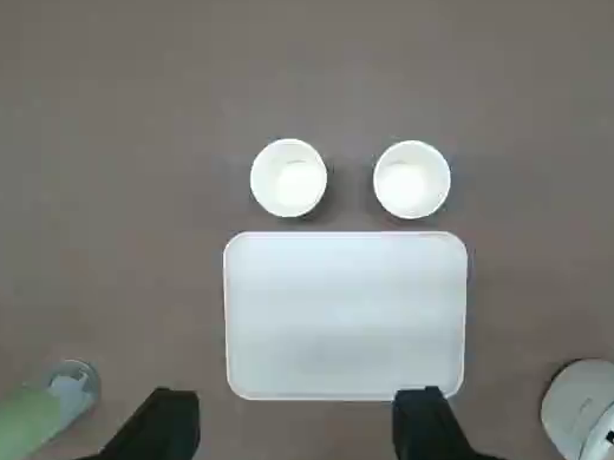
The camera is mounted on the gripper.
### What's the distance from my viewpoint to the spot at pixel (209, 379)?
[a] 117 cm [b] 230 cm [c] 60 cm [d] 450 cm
[c] 60 cm

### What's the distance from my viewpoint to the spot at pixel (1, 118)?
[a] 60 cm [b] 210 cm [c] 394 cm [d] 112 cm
[a] 60 cm

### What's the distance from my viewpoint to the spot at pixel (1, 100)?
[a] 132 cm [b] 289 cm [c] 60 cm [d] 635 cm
[c] 60 cm

